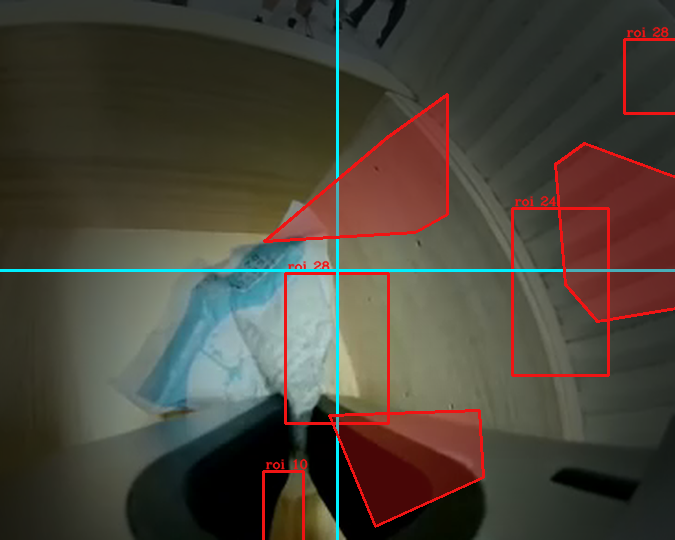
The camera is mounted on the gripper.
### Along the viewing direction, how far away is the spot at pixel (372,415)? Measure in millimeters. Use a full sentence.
The z-distance from the camera to the spot at pixel (372,415) is 84 millimetres.

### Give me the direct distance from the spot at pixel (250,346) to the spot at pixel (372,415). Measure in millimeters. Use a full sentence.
Going straight from the spot at pixel (250,346) to the spot at pixel (372,415) covers 52 millimetres.

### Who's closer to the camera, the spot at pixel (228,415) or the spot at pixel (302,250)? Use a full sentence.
In the comparison between the spot at pixel (228,415) and the spot at pixel (302,250), the closer to the camera is the spot at pixel (228,415).

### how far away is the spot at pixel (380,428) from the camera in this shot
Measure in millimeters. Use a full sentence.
In camera coordinates, the spot at pixel (380,428) has a depth of 75 millimetres.

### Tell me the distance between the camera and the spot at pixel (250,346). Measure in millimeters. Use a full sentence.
As far as I can tell, the spot at pixel (250,346) is 103 millimetres from the camera.

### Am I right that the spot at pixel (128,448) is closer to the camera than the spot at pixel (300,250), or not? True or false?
true

